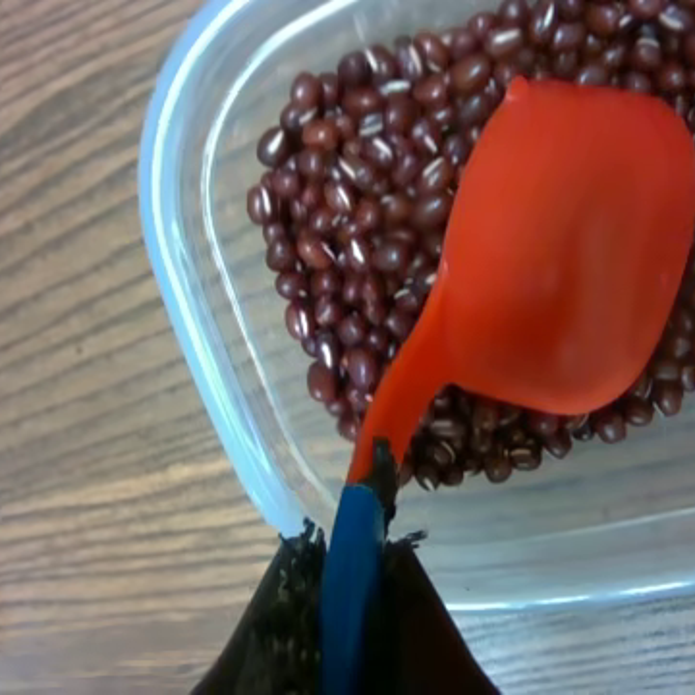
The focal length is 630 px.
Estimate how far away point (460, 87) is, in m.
0.116
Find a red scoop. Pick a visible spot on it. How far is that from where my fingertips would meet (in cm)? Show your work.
Where the fingertips would meet: at (365, 574), depth ≈ 9.5 cm
Red scoop: at (537, 331), depth ≈ 11.2 cm
Forward = object depth - fingertip depth = 11.2 - 9.5 = 1.7 cm
Right of the fingertips ≈ 3.1 cm
Down from the fingertips ≈ -3.7 cm
Distance = √(forward² + right² + down²) = √(1.7² + 3.1² + (-3.7)²) = 5.1 cm
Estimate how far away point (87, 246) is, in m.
0.192
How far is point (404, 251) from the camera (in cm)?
12.1
